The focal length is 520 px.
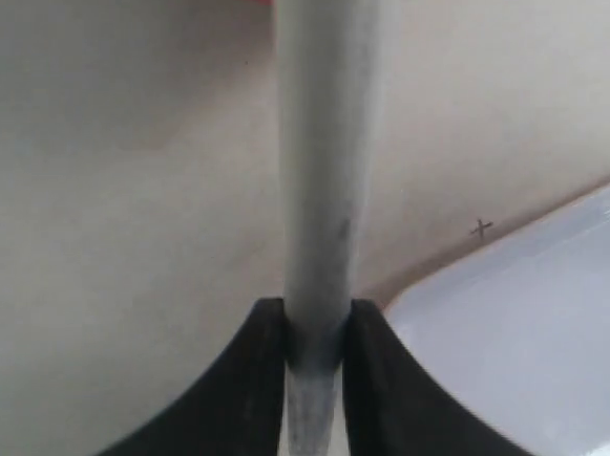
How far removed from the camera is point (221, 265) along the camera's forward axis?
0.205 metres

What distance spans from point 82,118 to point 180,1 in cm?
5.3

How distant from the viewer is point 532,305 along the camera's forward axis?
225 mm

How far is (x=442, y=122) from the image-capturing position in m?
0.196

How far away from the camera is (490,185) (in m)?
0.207

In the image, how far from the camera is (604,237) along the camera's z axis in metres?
0.219

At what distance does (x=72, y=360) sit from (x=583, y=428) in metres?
0.229

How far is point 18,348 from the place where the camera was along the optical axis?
0.675 ft

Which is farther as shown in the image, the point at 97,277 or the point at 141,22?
the point at 97,277

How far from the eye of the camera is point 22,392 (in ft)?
0.694

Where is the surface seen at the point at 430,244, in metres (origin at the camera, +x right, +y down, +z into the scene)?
(0.052, 0.007, 0.213)

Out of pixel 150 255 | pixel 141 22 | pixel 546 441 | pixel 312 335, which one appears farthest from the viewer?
pixel 546 441

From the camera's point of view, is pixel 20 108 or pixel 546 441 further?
pixel 546 441

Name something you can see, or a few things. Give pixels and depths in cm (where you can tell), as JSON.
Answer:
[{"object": "drumstick", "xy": [327, 182]}, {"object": "tray", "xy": [548, 339], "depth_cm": 23.1}]

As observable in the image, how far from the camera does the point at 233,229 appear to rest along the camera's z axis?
20.1cm

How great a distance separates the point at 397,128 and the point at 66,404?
6.74 inches

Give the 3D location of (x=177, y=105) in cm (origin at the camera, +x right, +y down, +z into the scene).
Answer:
(-4.5, -4.4, 18.3)
